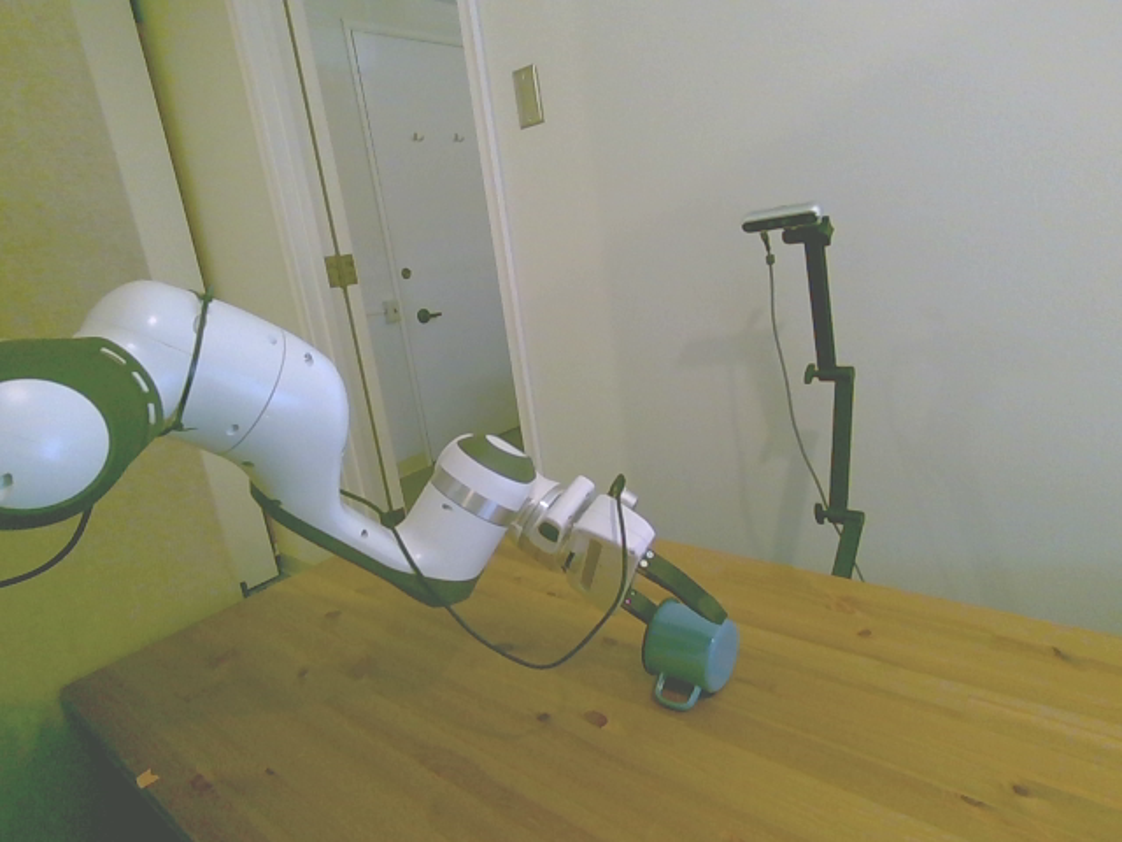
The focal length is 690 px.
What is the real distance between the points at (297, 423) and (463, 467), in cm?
18.8
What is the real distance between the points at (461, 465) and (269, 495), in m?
0.181
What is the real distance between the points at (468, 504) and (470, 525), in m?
0.021
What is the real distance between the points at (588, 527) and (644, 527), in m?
0.055
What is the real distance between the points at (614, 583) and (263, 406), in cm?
41.0
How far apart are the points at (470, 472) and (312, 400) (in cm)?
18.6
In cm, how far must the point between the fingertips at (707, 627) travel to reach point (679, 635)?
4.6
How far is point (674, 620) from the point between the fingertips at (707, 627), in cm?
5.2
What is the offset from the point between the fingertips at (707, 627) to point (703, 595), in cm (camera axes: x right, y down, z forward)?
-1.1, -4.2, -3.4
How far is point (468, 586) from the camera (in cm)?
69.3
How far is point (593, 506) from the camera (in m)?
0.694
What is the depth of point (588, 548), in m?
0.730
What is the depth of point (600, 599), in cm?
80.1
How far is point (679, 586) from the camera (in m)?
0.691
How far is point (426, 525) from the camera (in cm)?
67.4
